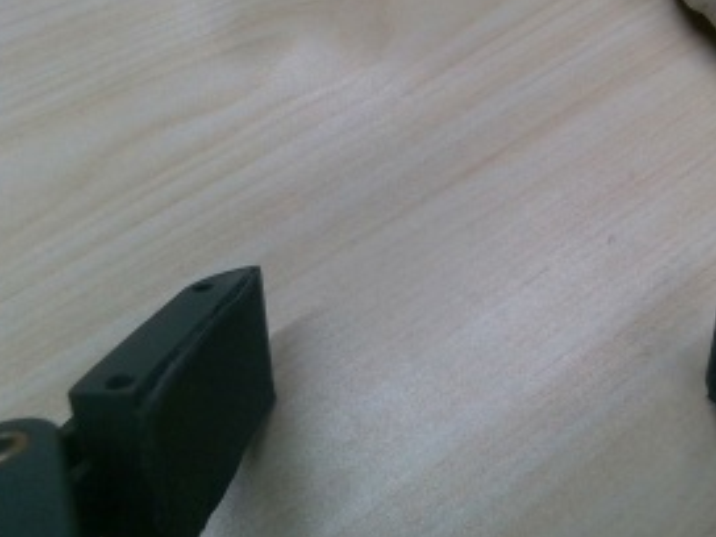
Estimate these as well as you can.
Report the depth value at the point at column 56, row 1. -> 16.8 centimetres.
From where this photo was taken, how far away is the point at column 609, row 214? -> 11.9 centimetres.
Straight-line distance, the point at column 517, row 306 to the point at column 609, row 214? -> 3.1 centimetres.
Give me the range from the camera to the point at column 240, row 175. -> 13.3 centimetres.
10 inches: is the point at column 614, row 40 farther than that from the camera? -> No.
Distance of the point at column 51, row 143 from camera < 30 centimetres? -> Yes.
